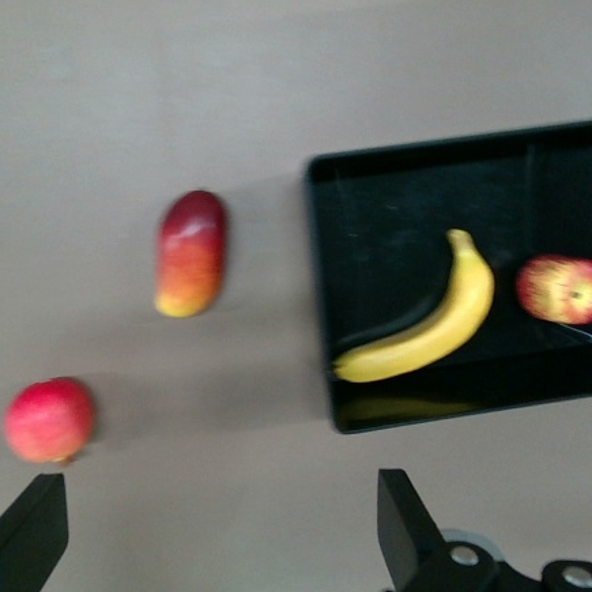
Would pushing the banana seen at (400, 353) away from the apple seen at (561, 290) send it rightward in this image?

no

Would the banana seen at (400, 353) appear on the right or left if this photo were shown unmirrored?

right

